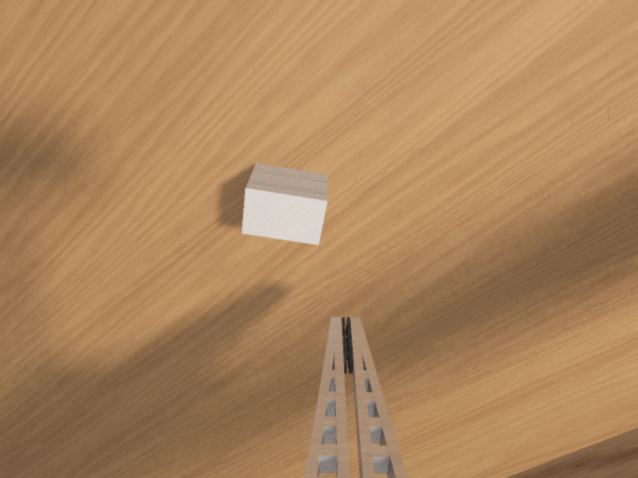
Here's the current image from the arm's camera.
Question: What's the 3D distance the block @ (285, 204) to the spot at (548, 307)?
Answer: 16.9 centimetres

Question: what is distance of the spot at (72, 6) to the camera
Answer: 15.9 centimetres

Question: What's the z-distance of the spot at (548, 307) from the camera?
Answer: 23.3 centimetres

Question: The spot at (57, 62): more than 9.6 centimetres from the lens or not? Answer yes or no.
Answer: Yes

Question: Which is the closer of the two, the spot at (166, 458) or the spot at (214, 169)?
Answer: The spot at (214, 169)

